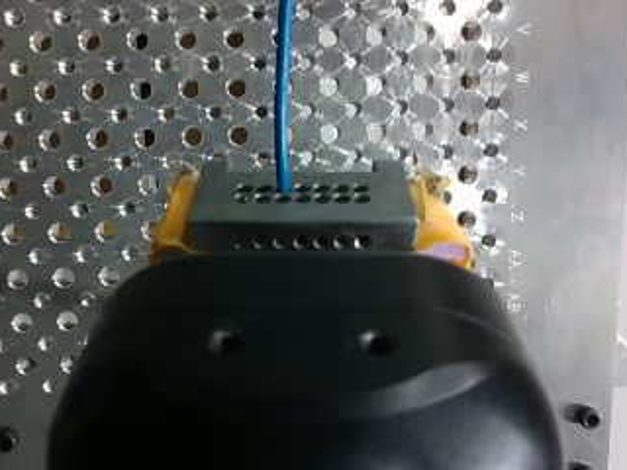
is the point at (163, 42) more distant from the lens than the point at (279, 371)

yes

Please give distance of the point at (163, 42) from the point at (232, 294). Use a full sentence.

As the crow flies, the point at (163, 42) to the point at (232, 294) is 7 inches.

Camera-to-point at (243, 136) range? Use a full sentence.

In this image, the depth of the point at (243, 136) is roughly 10 inches.

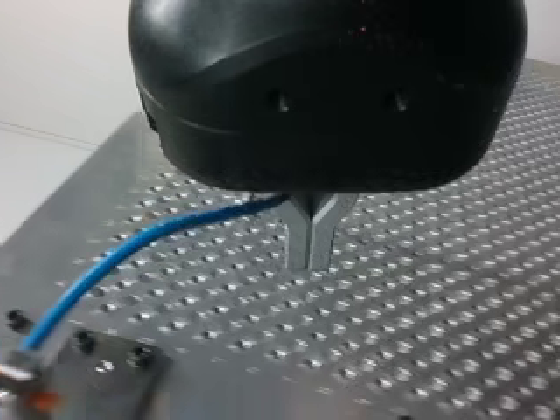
is the point at (553, 357) more distant from the lens than the point at (151, 139)

no

Please give distance of the point at (553, 357) from the point at (151, 139). Use a full sentence.

As the crow flies, the point at (553, 357) to the point at (151, 139) is 13 inches.

Camera-to-point at (181, 380) range? Use a full sentence.

In this image, the depth of the point at (181, 380) is roughly 11 inches.

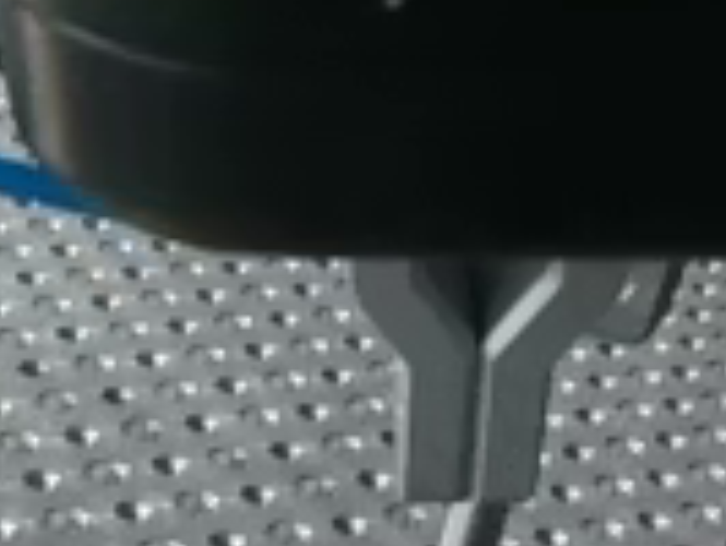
is the point at (292, 505) more distant from the lens than the point at (259, 270)

no

Please give distance of the point at (19, 292) from the point at (292, 505). Use a full sentence.

As the crow flies, the point at (19, 292) to the point at (292, 505) is 4 inches.

Camera-to-point at (390, 363) range? Use a full sentence.

In this image, the depth of the point at (390, 363) is roughly 16 inches.

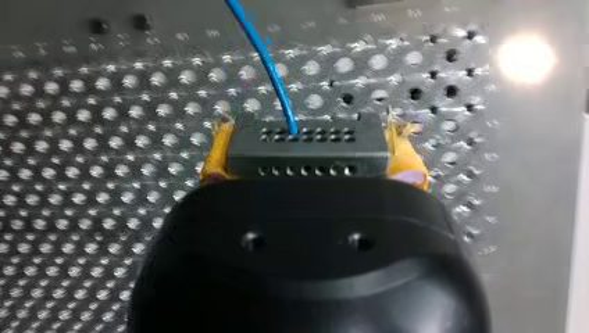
is the point at (153, 25) more distant from the lens than the point at (40, 161)

no

Please give distance of the point at (554, 275) from the point at (63, 58). Use a full sentence.

As the crow flies, the point at (554, 275) to the point at (63, 58) is 14 inches.

Camera-to-point at (63, 58) range? Use a full sentence.

In this image, the depth of the point at (63, 58) is roughly 11 inches.

